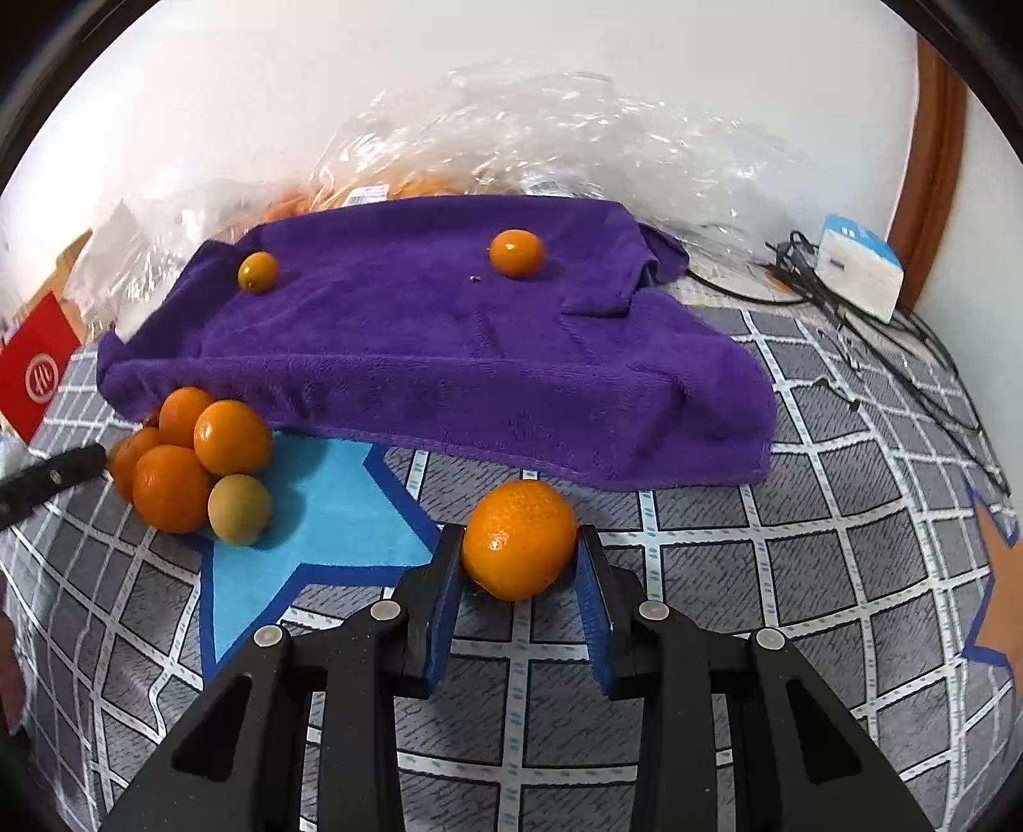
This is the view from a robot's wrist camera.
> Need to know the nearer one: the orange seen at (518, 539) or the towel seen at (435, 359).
The orange.
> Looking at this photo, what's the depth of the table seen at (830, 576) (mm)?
105 mm.
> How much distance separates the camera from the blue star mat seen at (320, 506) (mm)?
135 mm.
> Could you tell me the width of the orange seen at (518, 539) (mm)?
30 mm.
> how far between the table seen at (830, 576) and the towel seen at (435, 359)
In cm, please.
16.5 cm.
